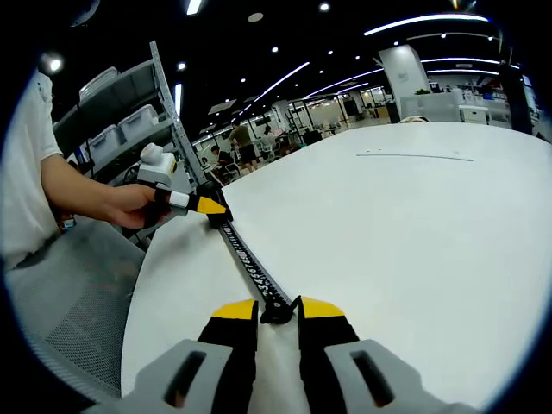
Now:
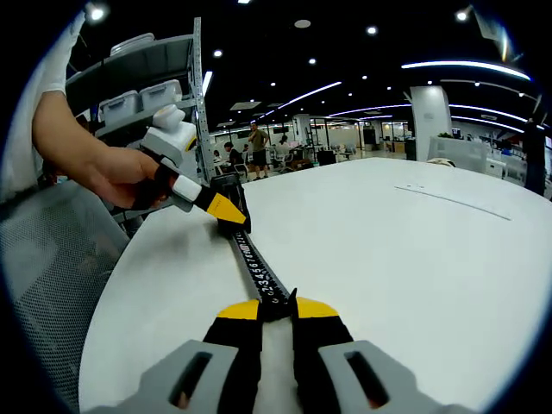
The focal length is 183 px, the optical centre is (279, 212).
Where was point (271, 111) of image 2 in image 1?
[248, 106]
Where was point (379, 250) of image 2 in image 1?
[322, 211]
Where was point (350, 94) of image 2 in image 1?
[321, 71]
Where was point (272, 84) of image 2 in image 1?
[243, 80]
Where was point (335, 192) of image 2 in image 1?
[302, 173]
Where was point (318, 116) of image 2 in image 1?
[296, 99]
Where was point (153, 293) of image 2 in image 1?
[169, 279]
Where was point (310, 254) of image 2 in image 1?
[271, 225]
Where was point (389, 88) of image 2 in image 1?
[358, 57]
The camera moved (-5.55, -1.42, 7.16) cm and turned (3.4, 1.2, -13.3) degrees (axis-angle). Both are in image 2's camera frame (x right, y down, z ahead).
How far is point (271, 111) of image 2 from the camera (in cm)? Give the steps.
Same point in image 1: (248, 106)
Lens distortion: too large to triangulate
Depth by eye ≈ 528.0 cm
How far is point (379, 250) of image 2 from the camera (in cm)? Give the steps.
Same point in image 1: (322, 211)
Lens distortion: too large to triangulate
Depth by eye ≈ 17.2 cm
